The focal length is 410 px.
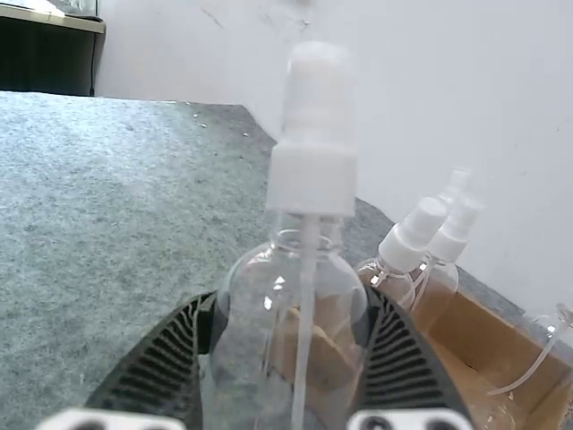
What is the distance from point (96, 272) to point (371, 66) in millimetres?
414

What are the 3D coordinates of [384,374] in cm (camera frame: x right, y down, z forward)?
(2.3, 3.7, 9.3)

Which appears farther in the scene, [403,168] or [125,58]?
[125,58]

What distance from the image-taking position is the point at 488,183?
45.9 centimetres

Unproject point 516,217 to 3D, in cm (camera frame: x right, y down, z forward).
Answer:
(25.4, 0.5, 44.5)

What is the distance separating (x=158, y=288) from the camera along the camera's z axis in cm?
29.4

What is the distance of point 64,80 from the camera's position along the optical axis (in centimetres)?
118.8

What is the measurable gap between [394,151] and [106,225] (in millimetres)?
360

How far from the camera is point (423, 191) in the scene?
0.517 m

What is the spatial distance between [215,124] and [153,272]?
0.343 meters

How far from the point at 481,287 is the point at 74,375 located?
0.424m

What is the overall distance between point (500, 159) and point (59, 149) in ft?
1.524

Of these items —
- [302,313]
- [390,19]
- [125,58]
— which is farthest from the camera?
[125,58]

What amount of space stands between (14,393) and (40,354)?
0.025 metres

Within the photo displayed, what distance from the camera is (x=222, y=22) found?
2.382 ft

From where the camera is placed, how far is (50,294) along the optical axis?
0.868ft

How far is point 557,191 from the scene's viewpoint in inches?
16.26

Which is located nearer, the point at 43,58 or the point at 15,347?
the point at 15,347

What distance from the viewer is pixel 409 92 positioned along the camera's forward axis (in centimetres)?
49.7

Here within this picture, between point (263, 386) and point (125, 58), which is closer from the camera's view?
point (263, 386)

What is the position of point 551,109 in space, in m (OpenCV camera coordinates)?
(0.265, -0.101, 0.401)

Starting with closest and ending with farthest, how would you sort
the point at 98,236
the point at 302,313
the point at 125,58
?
the point at 302,313
the point at 98,236
the point at 125,58

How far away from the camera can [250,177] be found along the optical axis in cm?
48.4
